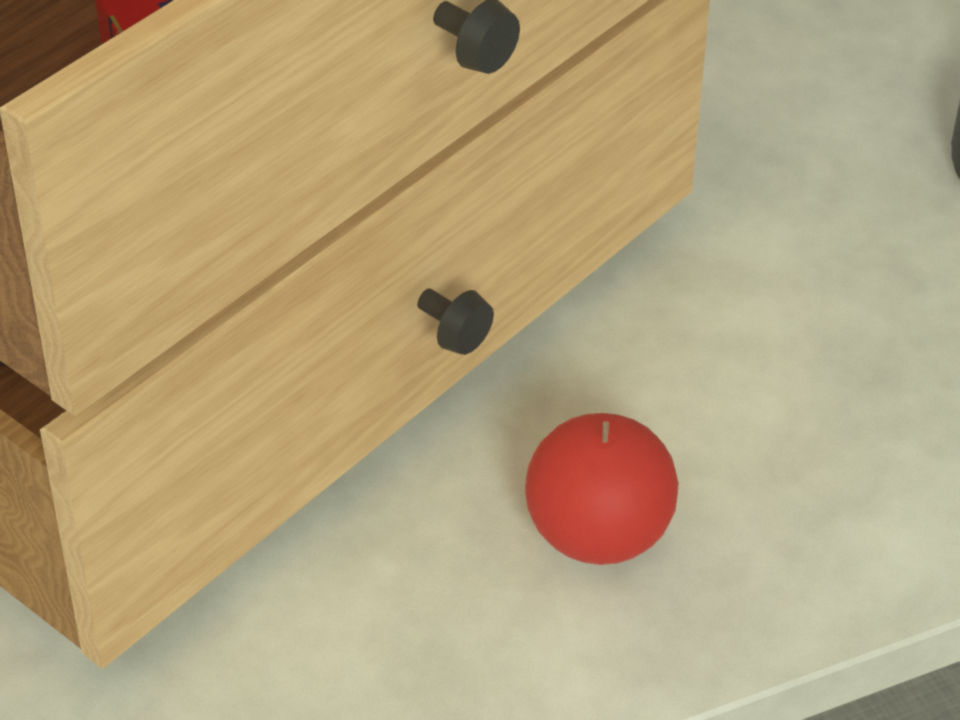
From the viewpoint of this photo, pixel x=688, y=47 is 105 cm away.
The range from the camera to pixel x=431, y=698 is 94 cm.
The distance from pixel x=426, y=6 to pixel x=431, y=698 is 28 cm.
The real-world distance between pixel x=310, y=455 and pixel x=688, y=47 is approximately 26 cm.
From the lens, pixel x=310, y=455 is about 97 cm away.
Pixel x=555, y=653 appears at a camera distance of 95 cm.
